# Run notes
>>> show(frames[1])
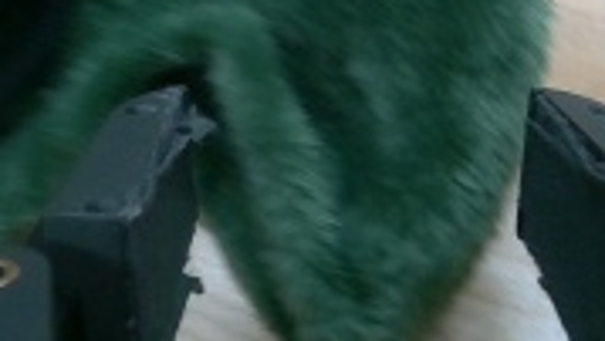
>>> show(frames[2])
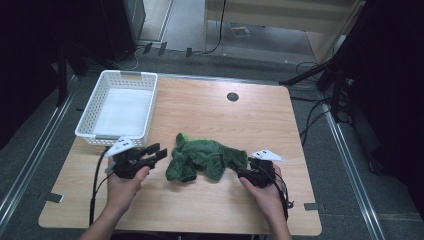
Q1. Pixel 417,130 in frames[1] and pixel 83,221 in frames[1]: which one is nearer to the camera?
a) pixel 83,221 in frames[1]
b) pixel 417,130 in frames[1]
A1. a

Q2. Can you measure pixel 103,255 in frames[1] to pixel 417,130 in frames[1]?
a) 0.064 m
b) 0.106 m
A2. a

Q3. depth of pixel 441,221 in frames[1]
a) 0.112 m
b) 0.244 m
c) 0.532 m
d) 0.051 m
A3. a

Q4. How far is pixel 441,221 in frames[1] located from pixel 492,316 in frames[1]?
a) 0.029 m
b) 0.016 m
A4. a

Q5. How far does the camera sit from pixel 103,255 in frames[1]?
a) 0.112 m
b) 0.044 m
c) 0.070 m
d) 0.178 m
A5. c

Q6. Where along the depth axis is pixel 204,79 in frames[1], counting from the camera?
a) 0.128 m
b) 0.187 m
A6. a

